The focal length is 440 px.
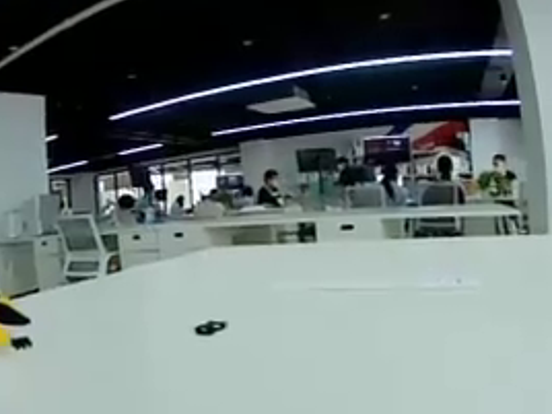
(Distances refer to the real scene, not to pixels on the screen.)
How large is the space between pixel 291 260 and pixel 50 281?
3.445m

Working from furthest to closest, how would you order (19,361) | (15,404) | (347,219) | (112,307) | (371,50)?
(371,50) → (347,219) → (112,307) → (19,361) → (15,404)

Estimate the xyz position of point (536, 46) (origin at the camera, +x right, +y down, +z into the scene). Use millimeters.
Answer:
(1669, -1086, 2302)

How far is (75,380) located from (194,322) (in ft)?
0.577

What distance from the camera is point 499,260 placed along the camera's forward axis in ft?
2.248

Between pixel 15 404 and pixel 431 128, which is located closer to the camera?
pixel 15 404

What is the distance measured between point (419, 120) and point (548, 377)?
5215 mm

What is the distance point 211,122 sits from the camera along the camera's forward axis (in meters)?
5.096

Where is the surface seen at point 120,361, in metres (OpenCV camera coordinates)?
(-0.138, 0.135, 0.349)

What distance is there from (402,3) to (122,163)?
3.642 metres

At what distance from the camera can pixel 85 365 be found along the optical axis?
33.8 cm

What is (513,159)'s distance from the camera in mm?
4820

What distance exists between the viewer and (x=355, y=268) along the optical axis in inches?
28.84

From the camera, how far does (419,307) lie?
457 millimetres

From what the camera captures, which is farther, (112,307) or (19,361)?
(112,307)

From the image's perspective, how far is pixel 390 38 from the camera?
430.9 cm

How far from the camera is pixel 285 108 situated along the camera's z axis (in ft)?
16.690

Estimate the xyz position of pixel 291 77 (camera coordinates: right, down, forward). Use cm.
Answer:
(18.9, -154.2, 498.7)

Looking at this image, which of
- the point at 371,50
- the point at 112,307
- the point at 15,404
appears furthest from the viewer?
the point at 371,50

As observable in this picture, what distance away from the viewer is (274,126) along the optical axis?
5127 mm

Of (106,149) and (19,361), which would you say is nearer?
(19,361)

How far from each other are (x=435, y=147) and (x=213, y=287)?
489.1 cm

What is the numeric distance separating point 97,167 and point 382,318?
17.374ft
